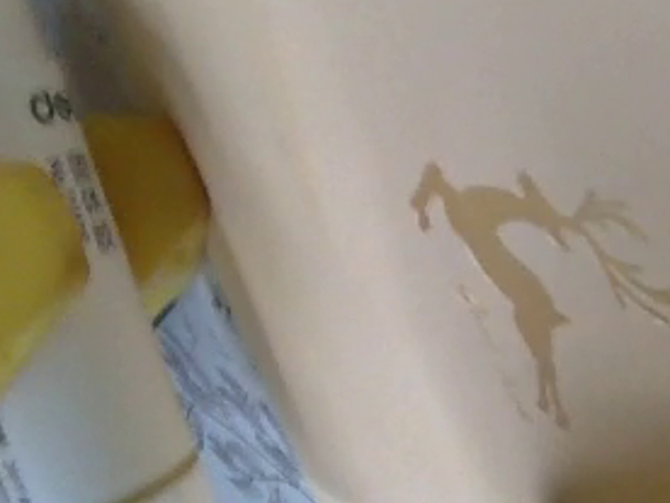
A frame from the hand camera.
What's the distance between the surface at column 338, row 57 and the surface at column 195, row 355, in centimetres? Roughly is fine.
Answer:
11 centimetres
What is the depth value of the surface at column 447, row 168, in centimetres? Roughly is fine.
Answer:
8 centimetres
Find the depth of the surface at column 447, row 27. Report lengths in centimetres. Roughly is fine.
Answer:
7 centimetres
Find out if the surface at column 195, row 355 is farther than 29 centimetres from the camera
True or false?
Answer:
false
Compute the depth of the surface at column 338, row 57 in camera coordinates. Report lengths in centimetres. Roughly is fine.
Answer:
9 centimetres
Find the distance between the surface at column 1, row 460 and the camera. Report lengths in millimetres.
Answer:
125 millimetres
